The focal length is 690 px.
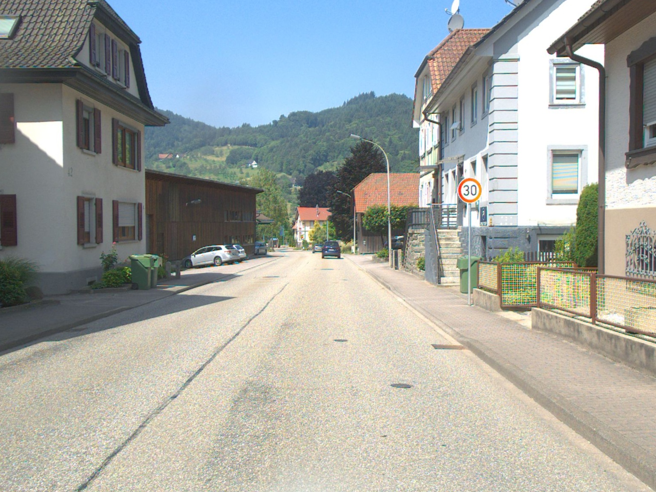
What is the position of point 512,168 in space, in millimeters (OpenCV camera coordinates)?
(5475, -2179, 20338)

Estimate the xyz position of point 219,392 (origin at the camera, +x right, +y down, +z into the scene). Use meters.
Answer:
(-1.12, 1.43, 7.08)

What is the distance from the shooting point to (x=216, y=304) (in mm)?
17466

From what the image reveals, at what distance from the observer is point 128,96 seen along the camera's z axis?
25.3m

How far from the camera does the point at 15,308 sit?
15.0m

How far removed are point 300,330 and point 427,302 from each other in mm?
6547

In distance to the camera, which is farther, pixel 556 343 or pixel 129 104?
pixel 129 104

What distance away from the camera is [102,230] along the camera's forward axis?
24.3 m

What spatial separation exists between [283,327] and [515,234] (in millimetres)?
10234

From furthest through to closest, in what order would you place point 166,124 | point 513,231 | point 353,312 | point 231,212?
point 231,212 → point 166,124 → point 513,231 → point 353,312

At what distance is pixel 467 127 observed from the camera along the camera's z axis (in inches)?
983

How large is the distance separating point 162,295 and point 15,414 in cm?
1468

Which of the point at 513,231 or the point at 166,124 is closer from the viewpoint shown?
the point at 513,231

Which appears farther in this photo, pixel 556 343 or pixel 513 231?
pixel 513 231

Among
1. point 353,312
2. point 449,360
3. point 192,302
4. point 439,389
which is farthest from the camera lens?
point 192,302

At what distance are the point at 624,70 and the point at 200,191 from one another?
52480mm

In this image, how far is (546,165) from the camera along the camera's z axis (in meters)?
20.3

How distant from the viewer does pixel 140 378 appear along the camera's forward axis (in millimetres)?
7772

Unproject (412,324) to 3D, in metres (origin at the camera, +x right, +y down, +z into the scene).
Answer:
(1.64, 1.45, 13.25)

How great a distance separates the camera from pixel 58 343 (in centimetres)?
1118

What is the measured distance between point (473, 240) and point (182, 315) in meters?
12.0

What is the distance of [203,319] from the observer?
549 inches

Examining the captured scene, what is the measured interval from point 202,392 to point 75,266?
16.5 meters
